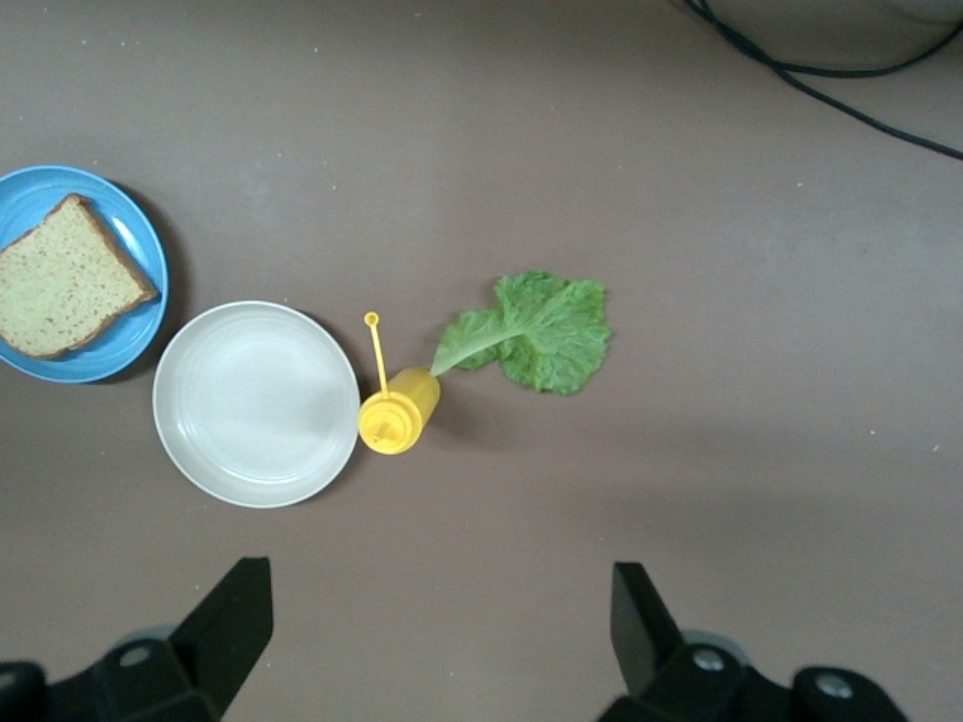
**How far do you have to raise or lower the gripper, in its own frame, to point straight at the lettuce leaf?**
Should be 0.045 metres up.

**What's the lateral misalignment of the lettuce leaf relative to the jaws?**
Roughly 0.071 metres right for the lettuce leaf.

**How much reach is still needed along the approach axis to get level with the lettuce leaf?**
0.382 metres along the approach axis.

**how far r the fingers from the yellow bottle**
About 0.259 metres from the yellow bottle.

